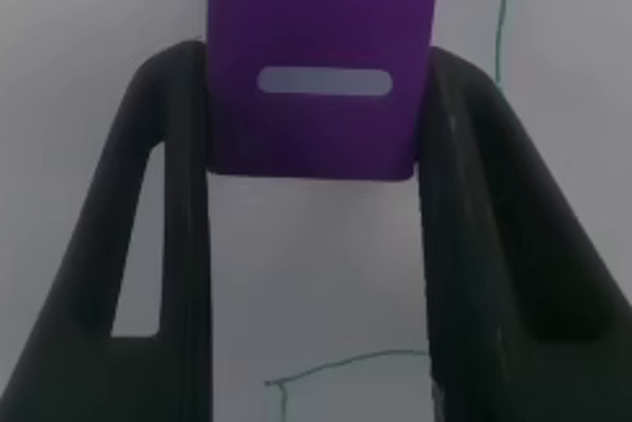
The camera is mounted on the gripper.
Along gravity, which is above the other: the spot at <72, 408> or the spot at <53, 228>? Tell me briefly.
It's the spot at <72, 408>.
